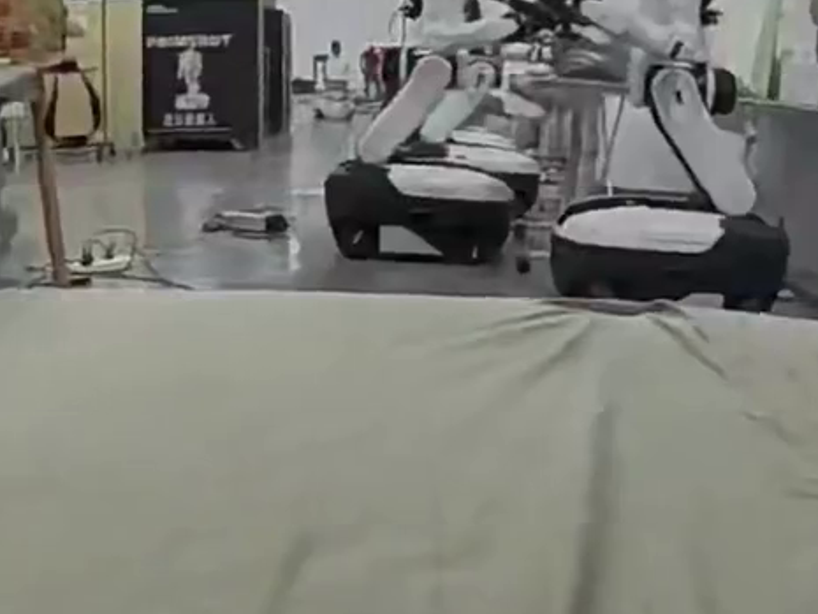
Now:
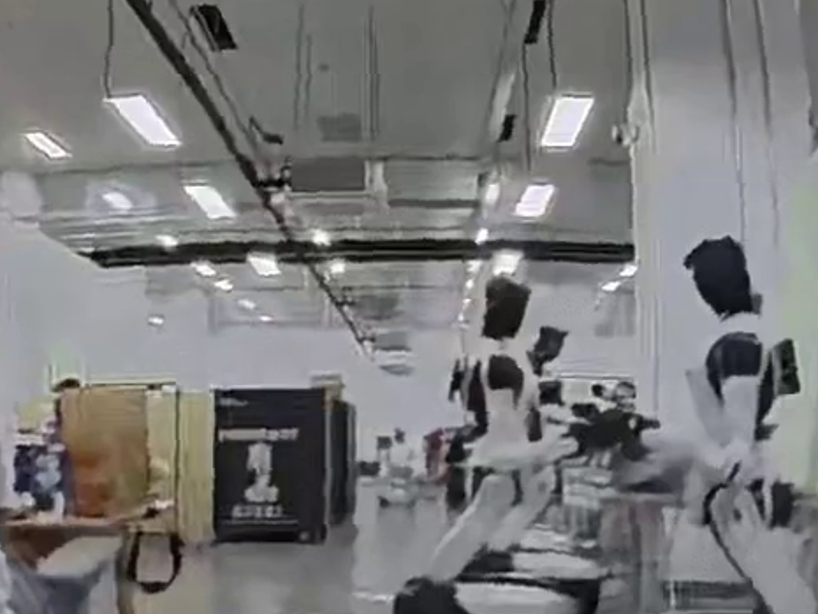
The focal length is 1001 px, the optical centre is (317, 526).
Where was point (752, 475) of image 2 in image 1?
[694, 57]
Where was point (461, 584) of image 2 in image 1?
[394, 165]
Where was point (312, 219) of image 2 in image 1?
out of view
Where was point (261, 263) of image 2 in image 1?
out of view
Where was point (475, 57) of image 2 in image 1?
out of view
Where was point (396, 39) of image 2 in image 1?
out of view
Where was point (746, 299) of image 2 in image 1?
out of view
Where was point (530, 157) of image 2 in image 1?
out of view
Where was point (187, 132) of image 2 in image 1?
out of view
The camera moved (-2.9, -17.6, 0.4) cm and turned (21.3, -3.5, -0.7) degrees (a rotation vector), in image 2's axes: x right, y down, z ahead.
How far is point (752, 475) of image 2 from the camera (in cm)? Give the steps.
Same point in image 1: (694, 57)
Lens distortion: too large to triangulate
Depth: about 272.5 cm
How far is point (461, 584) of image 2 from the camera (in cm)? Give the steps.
Same point in image 1: (394, 165)
Lens distortion: too large to triangulate
Depth: about 382.7 cm
